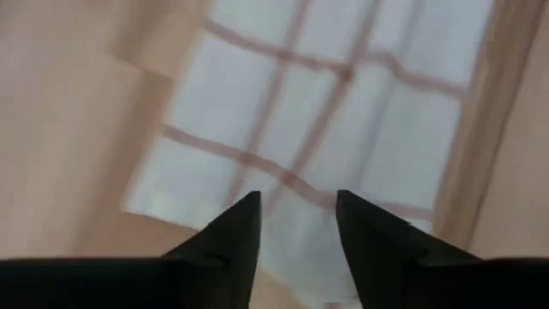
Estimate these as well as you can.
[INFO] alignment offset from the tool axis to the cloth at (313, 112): Right by 11mm, up by 24mm
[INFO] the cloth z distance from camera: 164mm
